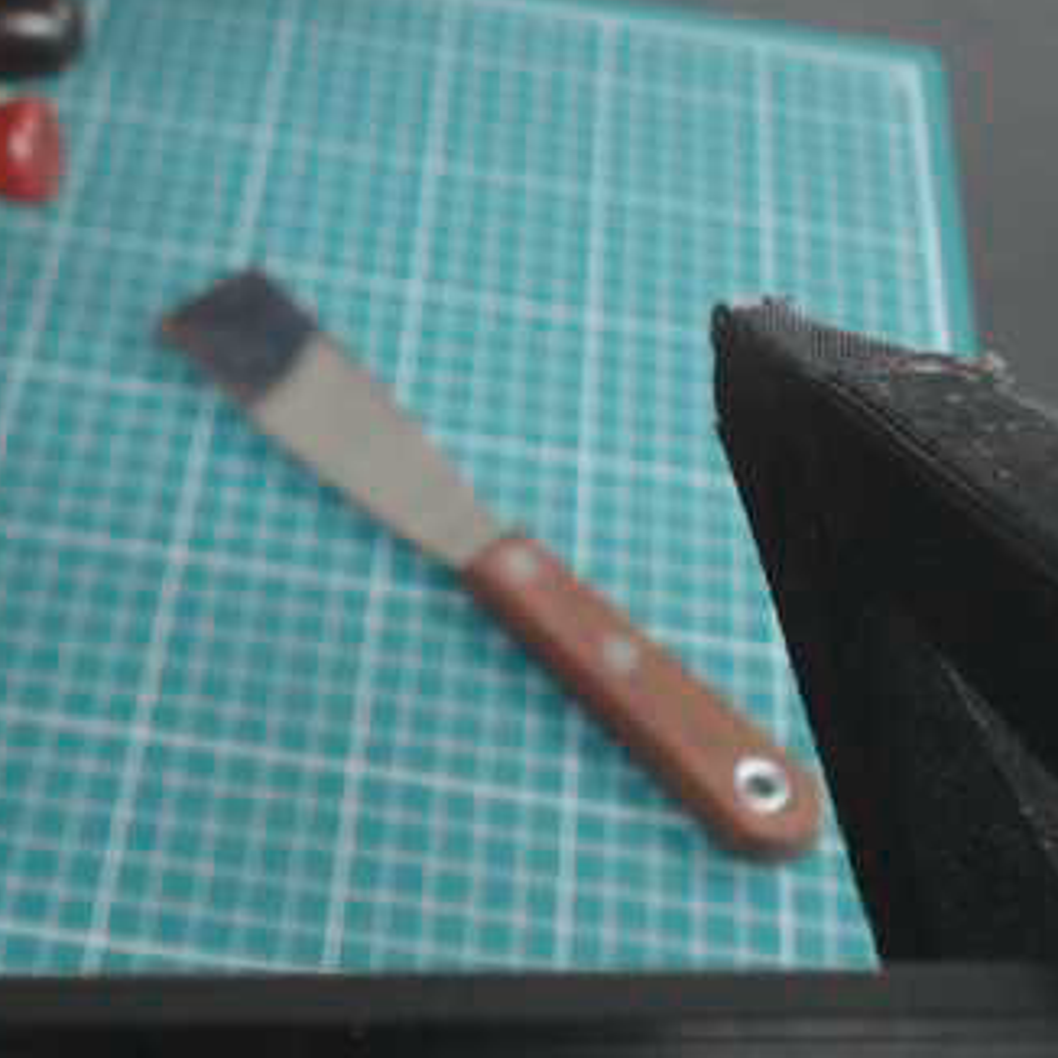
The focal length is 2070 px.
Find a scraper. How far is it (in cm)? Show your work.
Pixel: (472, 543)
Opposite edges: (202, 293), (806, 849)
Size in the image = √((806 - 202)² + (849 - 293)²) = 821 px
Real size ≈ 21.2 cm
Distance from the camera = focal length × real size / size in the image = 2070 × 21.2 / 821 = 53.5 cm
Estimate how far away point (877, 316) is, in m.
0.594
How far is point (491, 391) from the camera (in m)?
0.554
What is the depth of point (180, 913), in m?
0.443
